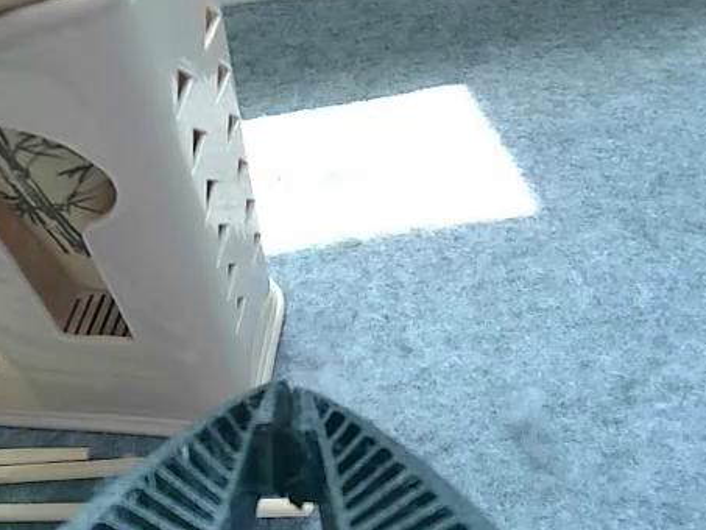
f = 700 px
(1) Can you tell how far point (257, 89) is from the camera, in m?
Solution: about 0.369 metres
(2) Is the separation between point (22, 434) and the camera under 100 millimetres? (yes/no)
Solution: no
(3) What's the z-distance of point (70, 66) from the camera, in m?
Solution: about 0.124 metres
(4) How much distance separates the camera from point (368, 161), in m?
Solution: about 0.328 metres
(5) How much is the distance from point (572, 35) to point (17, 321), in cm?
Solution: about 32.1 centimetres
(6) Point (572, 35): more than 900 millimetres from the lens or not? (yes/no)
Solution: no
